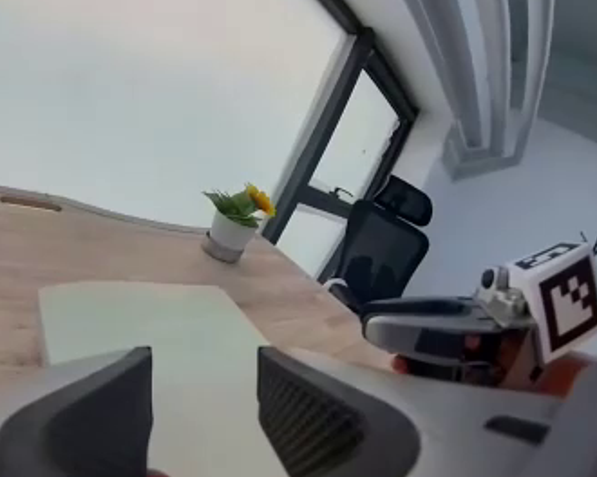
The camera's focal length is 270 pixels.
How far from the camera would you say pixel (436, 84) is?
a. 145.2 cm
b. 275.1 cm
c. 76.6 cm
a
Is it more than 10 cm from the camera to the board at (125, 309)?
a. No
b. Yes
b
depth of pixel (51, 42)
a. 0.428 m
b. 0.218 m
a
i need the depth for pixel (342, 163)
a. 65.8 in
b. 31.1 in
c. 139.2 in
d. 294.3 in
a
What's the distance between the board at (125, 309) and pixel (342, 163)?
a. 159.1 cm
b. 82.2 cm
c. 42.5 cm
a
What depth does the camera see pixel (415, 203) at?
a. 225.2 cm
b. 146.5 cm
b
